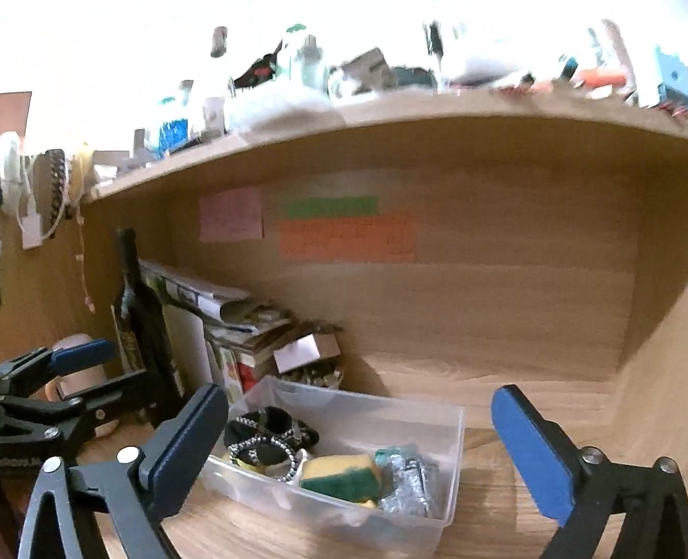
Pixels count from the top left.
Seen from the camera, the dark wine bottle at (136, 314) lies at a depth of thirty-four centimetres.
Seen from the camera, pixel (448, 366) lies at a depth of forty-two centimetres.
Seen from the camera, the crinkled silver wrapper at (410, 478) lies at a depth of twenty-three centimetres.
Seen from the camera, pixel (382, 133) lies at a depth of twenty-one centimetres.
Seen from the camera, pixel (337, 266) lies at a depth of forty-five centimetres.
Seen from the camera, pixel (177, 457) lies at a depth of seven centimetres.
